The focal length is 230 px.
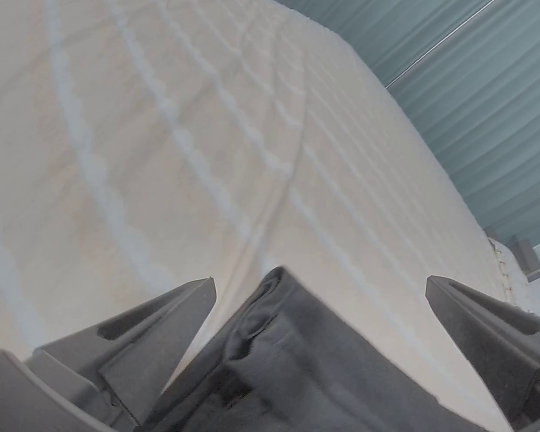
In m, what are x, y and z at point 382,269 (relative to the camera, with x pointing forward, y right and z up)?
(0.274, 0.142, -0.074)

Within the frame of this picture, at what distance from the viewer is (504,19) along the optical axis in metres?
0.55

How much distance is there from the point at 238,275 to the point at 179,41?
10.55 inches

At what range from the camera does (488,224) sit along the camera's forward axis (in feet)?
4.07

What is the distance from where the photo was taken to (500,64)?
2.359ft

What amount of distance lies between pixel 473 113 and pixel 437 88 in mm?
290

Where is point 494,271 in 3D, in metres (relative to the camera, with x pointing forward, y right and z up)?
(0.776, 1.040, -0.329)

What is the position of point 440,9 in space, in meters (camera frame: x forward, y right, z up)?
(0.768, 1.000, 1.239)

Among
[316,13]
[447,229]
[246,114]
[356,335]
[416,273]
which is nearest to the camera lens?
[356,335]

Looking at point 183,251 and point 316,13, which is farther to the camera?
point 316,13

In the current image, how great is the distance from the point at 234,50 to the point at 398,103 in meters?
1.43

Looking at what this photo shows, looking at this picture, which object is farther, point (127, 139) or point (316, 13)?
point (316, 13)

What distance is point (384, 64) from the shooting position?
3.865 feet

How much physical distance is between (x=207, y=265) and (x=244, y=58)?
28.8 cm

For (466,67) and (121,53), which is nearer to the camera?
(121,53)

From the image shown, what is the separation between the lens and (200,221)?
0.574ft

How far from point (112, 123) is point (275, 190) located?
0.498 ft

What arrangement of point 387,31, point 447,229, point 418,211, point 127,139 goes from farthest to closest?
1. point 387,31
2. point 447,229
3. point 418,211
4. point 127,139

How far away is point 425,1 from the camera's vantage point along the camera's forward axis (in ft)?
2.60

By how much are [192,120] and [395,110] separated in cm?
99.3

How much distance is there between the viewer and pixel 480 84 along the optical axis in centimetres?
86.3

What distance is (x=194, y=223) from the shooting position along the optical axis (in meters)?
0.17

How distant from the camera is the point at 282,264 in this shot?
198 mm
